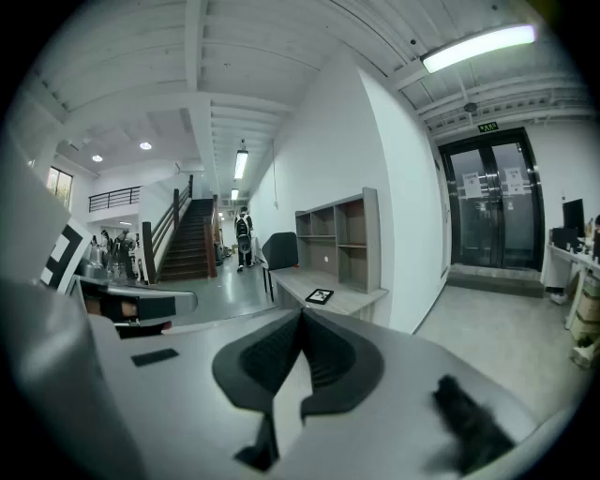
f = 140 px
distance camera to the point at (x=211, y=245) ... 2.64 m
the point at (x=250, y=128) depth (from camera) ... 1.95 m
staircase position in the image ... (x=188, y=243)
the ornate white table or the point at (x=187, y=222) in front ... not visible
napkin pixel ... no napkin in view
